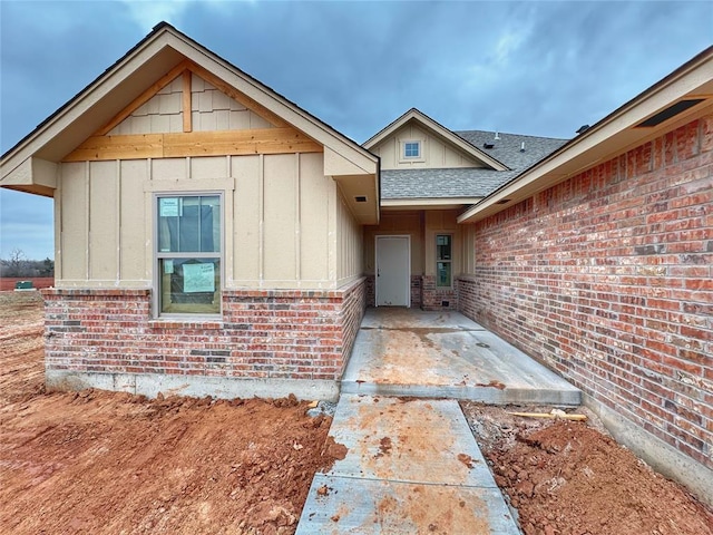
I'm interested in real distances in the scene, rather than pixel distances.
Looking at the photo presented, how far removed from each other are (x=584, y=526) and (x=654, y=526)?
42cm

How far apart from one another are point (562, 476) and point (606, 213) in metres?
2.46

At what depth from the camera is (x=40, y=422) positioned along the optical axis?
3.24 metres

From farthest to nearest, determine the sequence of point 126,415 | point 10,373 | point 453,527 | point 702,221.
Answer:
point 10,373
point 126,415
point 702,221
point 453,527

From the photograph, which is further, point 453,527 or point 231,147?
point 231,147

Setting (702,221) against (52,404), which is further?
(52,404)

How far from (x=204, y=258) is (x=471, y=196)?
5859 millimetres

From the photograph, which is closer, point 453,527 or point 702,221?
point 453,527

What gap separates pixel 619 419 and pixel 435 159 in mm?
8512

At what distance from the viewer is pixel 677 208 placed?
2.33 m

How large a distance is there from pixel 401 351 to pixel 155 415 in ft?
10.6

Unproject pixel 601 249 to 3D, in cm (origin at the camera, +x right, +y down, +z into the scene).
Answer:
(253, -19, 308)

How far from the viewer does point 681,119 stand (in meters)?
2.26

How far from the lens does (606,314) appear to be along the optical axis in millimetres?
2998

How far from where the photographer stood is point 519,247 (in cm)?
486

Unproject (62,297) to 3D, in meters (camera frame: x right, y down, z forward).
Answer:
(-3.75, 0.38, 3.81)

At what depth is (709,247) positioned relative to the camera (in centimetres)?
211

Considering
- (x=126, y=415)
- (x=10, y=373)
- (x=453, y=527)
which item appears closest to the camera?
(x=453, y=527)

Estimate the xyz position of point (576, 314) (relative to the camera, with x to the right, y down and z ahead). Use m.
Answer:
(2.54, 0.55, 3.44)

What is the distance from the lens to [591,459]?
2457mm

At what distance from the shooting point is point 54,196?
12.7 feet

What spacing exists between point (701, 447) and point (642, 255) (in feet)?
4.82

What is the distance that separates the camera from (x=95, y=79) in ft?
11.2
